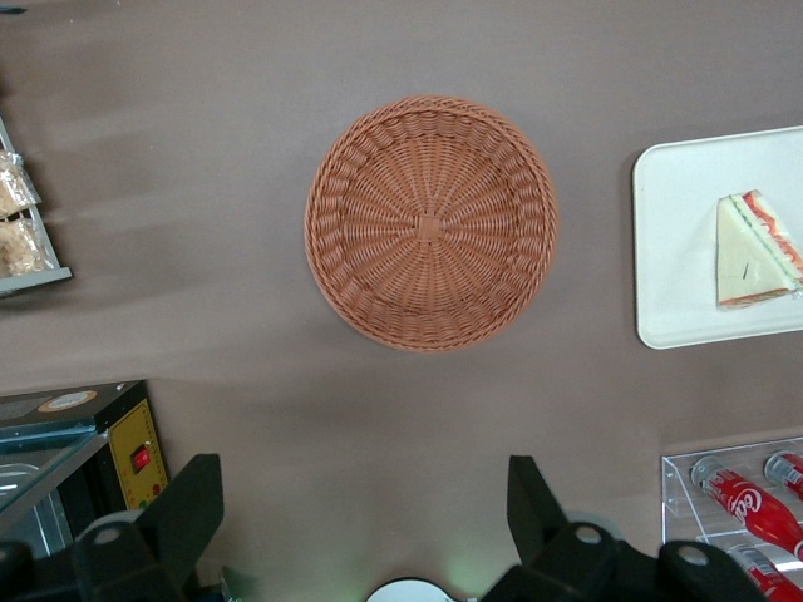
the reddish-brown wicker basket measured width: 29 cm
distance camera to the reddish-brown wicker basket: 60 cm
